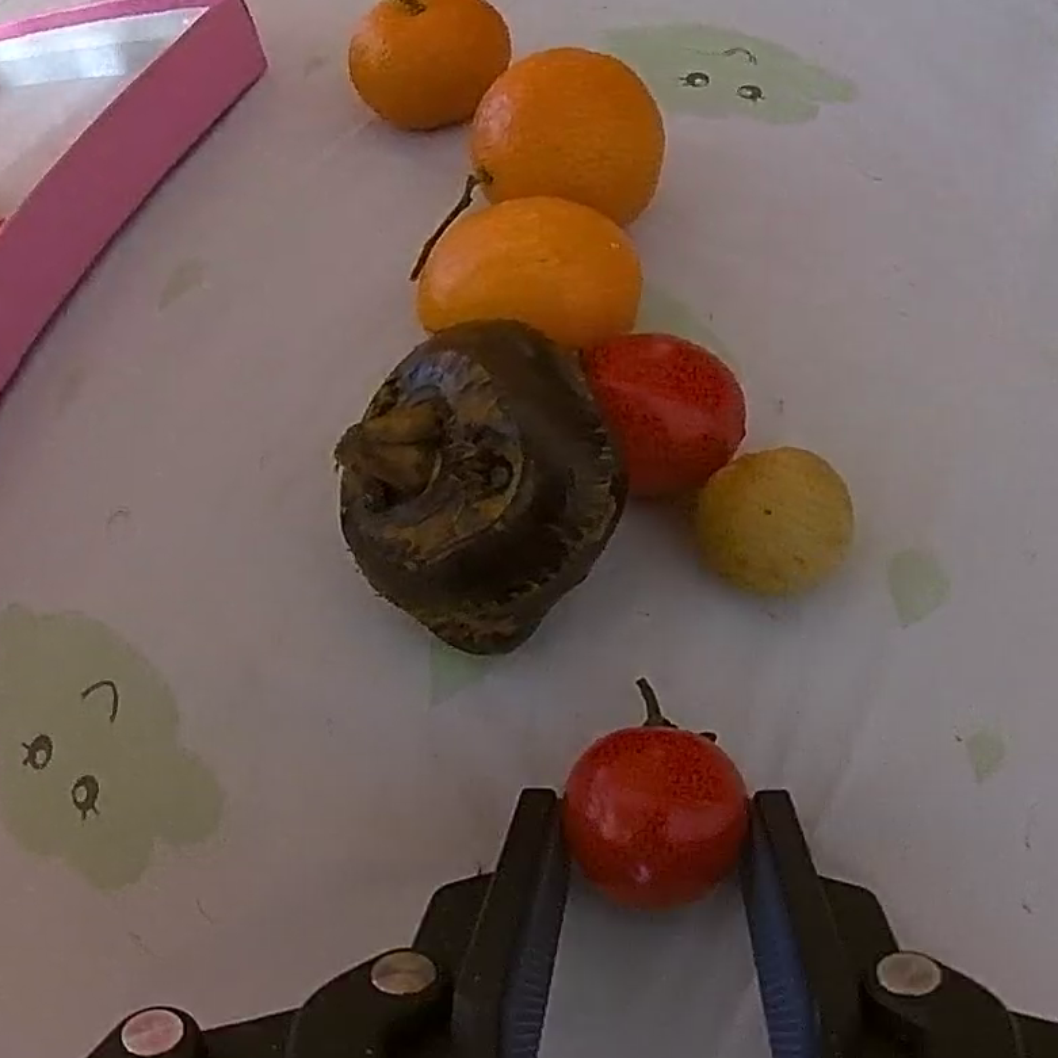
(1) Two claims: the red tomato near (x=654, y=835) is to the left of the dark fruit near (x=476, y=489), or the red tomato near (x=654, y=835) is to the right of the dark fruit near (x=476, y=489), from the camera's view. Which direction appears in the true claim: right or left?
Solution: right
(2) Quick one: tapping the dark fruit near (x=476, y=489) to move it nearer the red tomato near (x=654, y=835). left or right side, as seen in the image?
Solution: left
